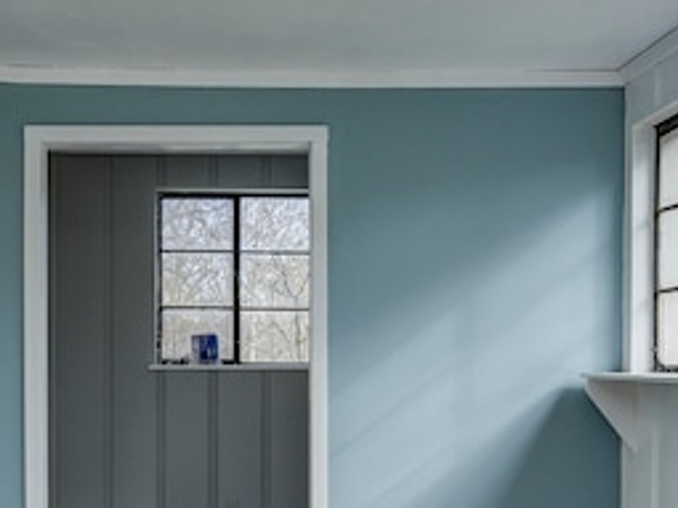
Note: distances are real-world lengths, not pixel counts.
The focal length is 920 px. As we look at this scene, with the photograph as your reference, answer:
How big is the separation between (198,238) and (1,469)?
2218 mm

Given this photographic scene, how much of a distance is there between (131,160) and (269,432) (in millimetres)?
1855

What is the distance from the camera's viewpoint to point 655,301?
4.12 m

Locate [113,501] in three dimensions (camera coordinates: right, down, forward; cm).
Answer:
(-139, 152, 540)

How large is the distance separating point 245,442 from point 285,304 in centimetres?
89

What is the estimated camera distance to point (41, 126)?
4012 millimetres

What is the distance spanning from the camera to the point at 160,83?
162 inches

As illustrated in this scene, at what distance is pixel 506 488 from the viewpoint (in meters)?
4.07

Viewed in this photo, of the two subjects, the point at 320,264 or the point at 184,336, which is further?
the point at 184,336

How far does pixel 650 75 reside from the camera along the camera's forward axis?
13.3ft

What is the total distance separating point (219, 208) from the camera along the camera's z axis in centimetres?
570

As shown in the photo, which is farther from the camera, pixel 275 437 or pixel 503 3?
pixel 275 437

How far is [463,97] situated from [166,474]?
2837 mm

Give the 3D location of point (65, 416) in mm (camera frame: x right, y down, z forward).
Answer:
(-1680, 991, 5420)

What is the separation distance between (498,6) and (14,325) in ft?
7.60

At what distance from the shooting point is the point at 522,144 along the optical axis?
4.26 meters

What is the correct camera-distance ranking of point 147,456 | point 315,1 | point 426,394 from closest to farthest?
point 315,1
point 426,394
point 147,456

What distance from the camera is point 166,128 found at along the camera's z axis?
4.08 metres

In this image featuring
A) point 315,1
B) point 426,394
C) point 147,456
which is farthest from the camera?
point 147,456

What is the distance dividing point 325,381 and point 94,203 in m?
2.30

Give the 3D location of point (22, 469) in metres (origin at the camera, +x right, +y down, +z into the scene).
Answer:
(-1.37, 0.93, 3.79)

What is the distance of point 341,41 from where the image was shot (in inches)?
150
